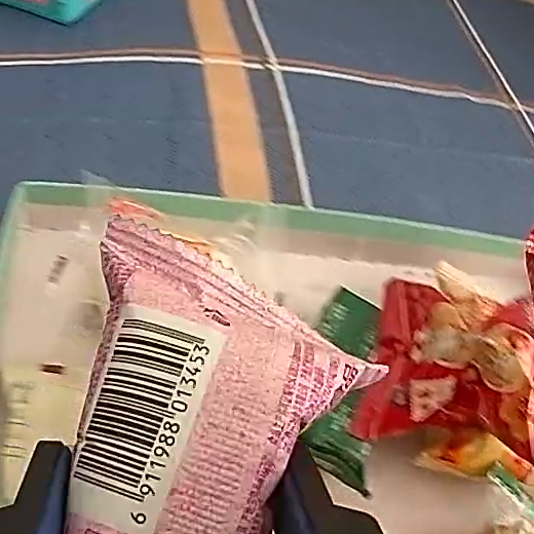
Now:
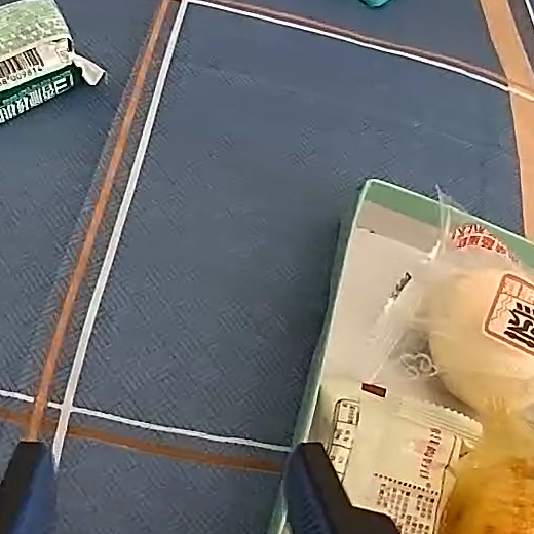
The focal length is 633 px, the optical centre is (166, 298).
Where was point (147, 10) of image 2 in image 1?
out of view
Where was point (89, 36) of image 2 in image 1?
out of view
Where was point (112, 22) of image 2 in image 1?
out of view
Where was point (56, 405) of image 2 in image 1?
out of view
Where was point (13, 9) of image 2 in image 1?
out of view
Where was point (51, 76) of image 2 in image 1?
out of view
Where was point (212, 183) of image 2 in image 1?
out of view
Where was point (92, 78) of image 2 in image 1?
out of view
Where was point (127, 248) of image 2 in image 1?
out of view
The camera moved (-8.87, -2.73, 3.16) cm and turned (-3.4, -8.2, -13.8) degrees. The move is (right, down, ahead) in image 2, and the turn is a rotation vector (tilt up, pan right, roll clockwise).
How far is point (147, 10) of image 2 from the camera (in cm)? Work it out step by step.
Same point in image 1: out of view, so can't triangulate
Depth by eye: about 30.6 cm
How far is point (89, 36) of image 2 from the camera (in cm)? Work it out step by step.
Same point in image 1: out of view, so can't triangulate
Depth by eye: about 29.3 cm
